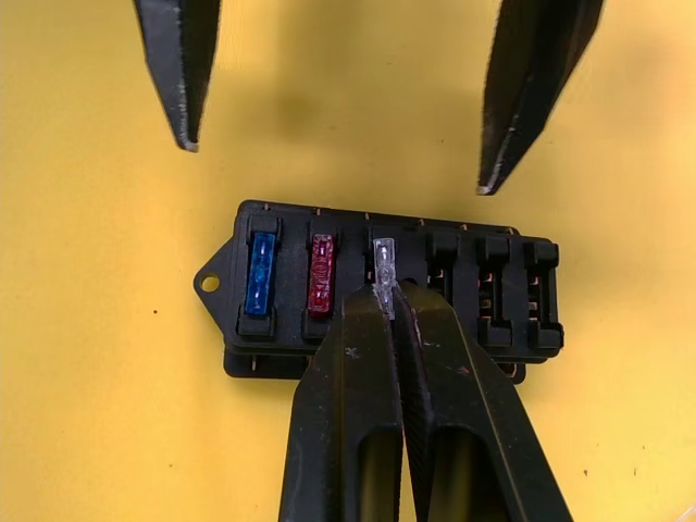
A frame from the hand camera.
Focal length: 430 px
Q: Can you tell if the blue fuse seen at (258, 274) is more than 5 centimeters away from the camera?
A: Yes.
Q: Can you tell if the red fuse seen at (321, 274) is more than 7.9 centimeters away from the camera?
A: Yes.
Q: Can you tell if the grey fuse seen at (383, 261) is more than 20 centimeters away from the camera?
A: No.
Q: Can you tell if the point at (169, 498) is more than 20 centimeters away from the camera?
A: No.
